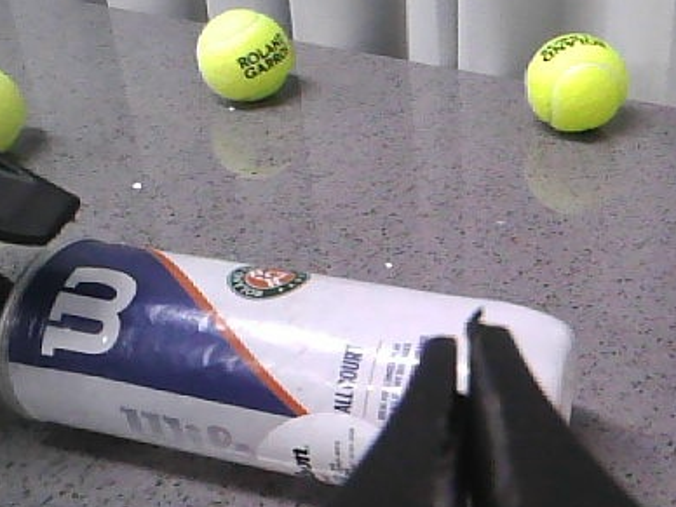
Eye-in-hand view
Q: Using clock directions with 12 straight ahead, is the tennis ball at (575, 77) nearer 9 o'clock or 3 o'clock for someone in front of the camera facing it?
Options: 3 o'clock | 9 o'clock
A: 9 o'clock
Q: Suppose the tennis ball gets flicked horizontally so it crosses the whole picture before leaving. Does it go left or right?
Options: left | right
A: left
